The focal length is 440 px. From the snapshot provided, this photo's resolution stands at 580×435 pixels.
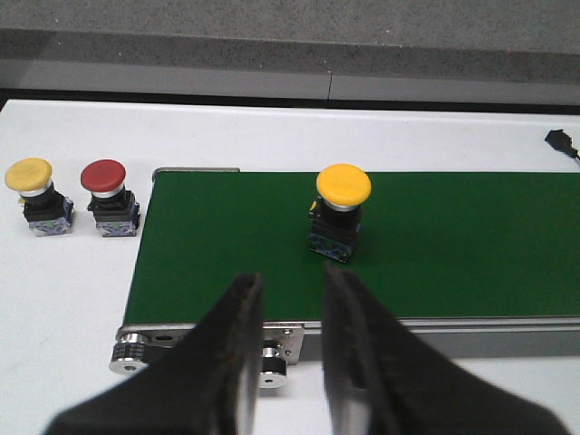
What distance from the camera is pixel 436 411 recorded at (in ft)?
0.192

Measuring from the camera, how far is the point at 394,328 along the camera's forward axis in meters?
0.084

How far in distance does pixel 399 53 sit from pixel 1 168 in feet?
1.547

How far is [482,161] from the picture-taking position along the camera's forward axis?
1.774ft

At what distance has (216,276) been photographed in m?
0.340

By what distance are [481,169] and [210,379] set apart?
0.526 meters

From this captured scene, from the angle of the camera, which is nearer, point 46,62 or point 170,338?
point 170,338

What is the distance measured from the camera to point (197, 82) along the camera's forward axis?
0.570 metres

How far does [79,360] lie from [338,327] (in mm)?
336

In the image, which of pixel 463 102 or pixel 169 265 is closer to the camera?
pixel 169 265

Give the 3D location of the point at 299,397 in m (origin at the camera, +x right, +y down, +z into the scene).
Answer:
(0.007, 0.156, 0.348)

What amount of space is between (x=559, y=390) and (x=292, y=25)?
0.460 metres

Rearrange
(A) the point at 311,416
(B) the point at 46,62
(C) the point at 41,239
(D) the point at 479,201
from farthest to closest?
(B) the point at 46,62 → (C) the point at 41,239 → (D) the point at 479,201 → (A) the point at 311,416

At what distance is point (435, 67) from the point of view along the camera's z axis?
547 mm

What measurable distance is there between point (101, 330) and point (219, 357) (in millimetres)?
350

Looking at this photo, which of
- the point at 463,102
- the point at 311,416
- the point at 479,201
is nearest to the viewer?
the point at 311,416

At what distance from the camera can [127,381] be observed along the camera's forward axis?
68mm

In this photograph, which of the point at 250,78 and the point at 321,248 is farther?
the point at 250,78

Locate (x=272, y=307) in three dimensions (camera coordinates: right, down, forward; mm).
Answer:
(-13, 80, 323)

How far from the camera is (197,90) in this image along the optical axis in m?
0.580

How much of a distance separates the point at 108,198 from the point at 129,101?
0.231m

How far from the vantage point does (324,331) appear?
11.5 centimetres

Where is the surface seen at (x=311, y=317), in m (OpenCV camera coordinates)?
(0.015, 0.086, 0.320)
